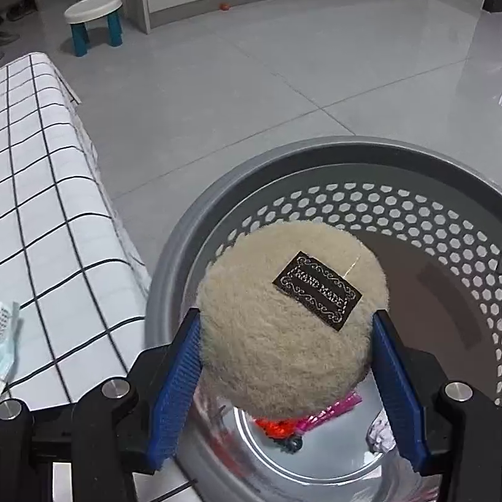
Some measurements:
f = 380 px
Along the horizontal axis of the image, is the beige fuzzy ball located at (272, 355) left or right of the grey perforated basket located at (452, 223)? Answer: Left.
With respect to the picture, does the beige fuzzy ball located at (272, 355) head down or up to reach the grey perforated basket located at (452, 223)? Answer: Up.
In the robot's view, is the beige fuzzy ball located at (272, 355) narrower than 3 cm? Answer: No.
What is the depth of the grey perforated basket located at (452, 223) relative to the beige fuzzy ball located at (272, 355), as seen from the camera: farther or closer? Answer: Farther.
